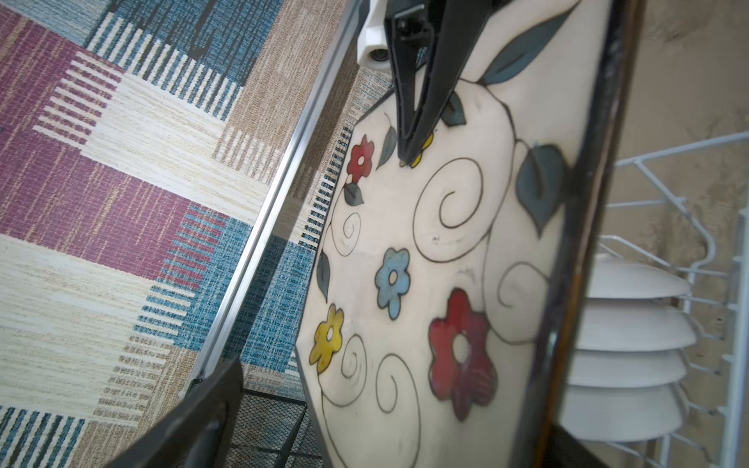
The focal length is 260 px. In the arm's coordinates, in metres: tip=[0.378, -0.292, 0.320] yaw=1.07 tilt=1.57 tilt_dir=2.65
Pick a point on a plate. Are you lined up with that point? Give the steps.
Plate: pixel (604, 415)
Spot straight below the gripper: (423, 399)
Gap right in the image ≈ -0.002 m
Gap up in the image ≈ 0.029 m (measured parallel to the ground, though from here the point appears below the landing spot)
Image right, in the arm's axes = (cos(yaw), sin(yaw)) = (cos(1.07), sin(1.07)) = (0.480, 0.877)
Image up, in the arm's axes = (-sin(yaw), cos(yaw)) = (-0.877, 0.480)
Move = gap right × image right + gap up × image up = -0.002 × (0.480, 0.877) + 0.029 × (-0.877, 0.480) = (-0.026, 0.012) m
New position = tip + move = (0.378, -0.292) + (-0.026, 0.012) = (0.352, -0.280) m
Distance to move = √((-0.026)² + 0.012²) = 0.029 m
Lined up (within 0.02 m)? 0.029 ≥ 0.02, so no
